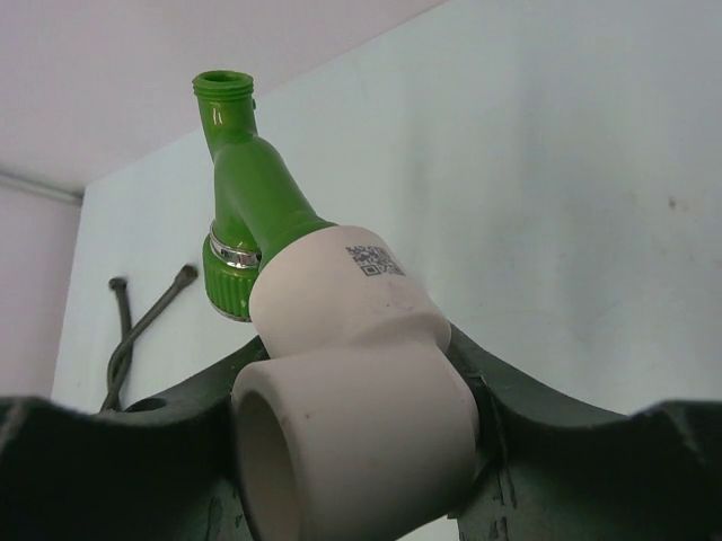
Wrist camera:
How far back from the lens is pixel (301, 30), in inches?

Approximately 17.9 inches.

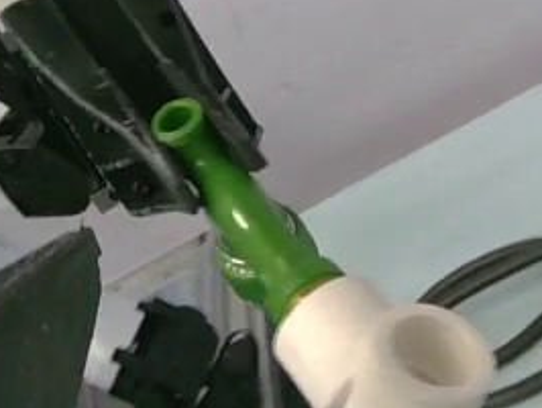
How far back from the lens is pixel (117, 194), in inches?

Approximately 13.9 inches.

